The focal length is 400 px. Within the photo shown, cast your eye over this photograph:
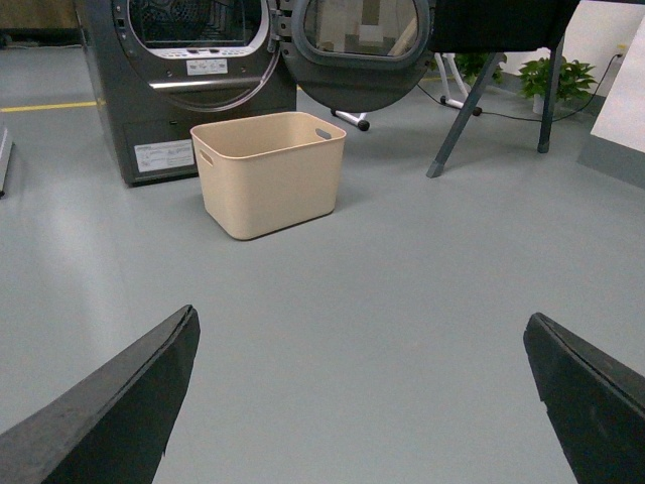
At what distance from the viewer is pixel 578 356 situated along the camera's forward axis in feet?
0.268

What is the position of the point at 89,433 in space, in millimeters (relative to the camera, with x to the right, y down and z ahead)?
(-36, 28, 61)

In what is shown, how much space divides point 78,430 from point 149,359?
0.060 feet

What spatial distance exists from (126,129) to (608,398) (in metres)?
1.317

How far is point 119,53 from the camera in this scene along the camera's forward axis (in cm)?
107.9

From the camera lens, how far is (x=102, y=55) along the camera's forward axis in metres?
1.065

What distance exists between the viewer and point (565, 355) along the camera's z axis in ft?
0.277

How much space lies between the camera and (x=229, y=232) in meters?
1.074

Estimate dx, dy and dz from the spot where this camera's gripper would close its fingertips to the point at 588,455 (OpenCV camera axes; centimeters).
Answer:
(4.2, 2.3, -2.3)

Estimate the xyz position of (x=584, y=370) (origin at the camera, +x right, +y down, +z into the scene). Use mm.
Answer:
(52, 25, 80)

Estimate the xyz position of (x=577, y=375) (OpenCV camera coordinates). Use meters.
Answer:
(0.052, 0.026, 0.082)

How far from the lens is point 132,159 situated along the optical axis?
48.01 inches

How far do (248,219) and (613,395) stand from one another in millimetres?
1019

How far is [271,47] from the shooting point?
1264mm

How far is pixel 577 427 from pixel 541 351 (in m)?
0.017

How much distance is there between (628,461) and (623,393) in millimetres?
11

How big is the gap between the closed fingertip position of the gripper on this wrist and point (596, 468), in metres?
0.055

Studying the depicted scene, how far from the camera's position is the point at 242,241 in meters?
1.079

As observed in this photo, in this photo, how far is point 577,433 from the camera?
0.082m
